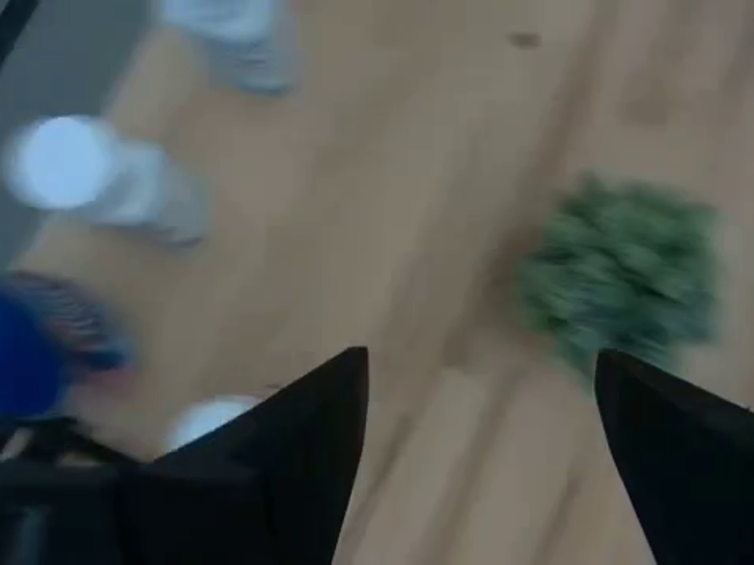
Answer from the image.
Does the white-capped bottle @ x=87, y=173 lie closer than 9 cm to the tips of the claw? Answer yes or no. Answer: No
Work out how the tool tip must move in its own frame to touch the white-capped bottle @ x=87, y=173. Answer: Left: 15.1 cm, up: 3.0 cm, forward: 10.4 cm
